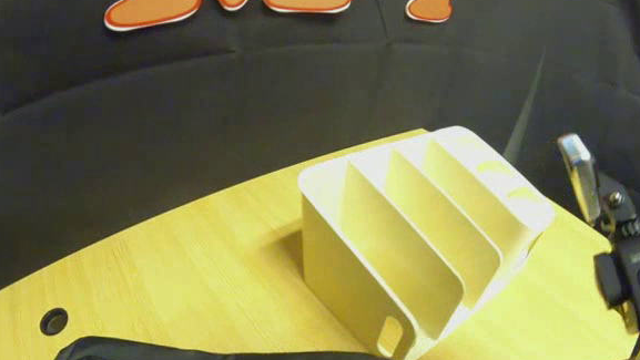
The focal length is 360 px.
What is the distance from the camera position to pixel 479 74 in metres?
0.859

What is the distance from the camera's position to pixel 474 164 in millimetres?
511

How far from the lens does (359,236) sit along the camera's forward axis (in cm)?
47.2

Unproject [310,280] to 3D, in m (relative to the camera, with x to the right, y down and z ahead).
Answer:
(-0.015, 0.161, 0.482)

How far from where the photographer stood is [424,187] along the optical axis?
454mm

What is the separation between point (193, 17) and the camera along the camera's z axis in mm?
417

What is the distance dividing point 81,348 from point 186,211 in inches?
14.30

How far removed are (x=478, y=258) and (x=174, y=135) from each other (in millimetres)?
488

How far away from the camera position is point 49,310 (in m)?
0.419

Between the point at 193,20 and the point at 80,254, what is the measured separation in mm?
482

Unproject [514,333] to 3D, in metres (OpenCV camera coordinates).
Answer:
(0.289, 0.239, 0.416)

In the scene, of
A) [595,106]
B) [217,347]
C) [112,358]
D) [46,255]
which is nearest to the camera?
[112,358]

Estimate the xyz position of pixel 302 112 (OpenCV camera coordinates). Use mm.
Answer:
(-33, -148, 667)

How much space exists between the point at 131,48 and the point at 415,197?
0.449 meters

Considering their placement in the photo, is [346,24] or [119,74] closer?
[119,74]

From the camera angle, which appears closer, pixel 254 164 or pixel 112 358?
pixel 112 358

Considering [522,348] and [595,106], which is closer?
[522,348]

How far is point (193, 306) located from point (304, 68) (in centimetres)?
47.0

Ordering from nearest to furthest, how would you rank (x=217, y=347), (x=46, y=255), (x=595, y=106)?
(x=217, y=347), (x=46, y=255), (x=595, y=106)

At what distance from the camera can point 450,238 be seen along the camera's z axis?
0.433 m

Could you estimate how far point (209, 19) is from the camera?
43.3 cm

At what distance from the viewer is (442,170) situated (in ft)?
1.667

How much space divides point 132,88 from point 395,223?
0.408m
